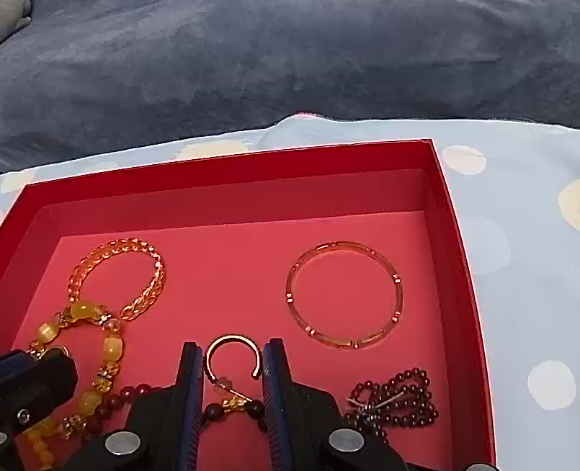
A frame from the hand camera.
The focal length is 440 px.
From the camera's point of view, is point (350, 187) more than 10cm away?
yes
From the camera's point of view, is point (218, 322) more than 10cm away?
yes
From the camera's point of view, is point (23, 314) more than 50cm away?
no
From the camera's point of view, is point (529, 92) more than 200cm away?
no
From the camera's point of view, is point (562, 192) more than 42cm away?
no
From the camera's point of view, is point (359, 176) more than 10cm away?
yes
